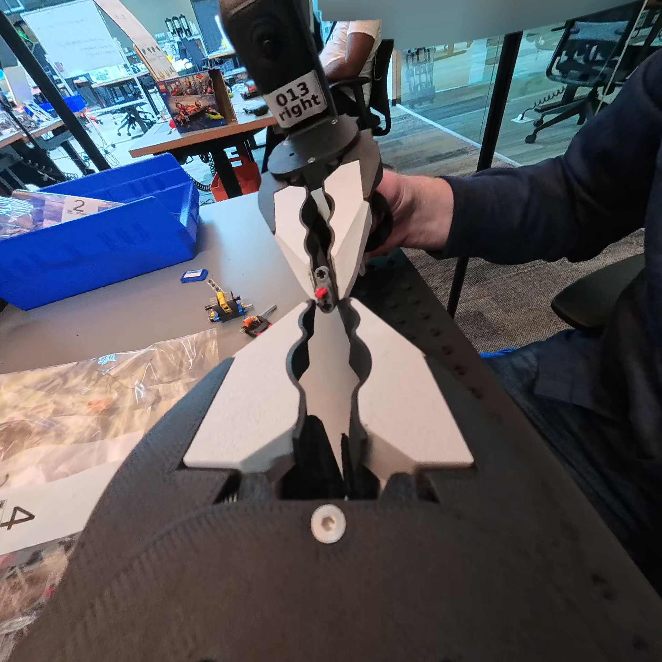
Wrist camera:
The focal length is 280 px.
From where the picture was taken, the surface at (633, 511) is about 0.255m away.
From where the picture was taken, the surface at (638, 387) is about 0.229m away.
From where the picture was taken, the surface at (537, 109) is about 2.469m away.
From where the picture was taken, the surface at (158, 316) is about 0.356m away.
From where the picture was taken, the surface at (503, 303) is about 1.193m away.
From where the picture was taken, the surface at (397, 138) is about 2.803m away.
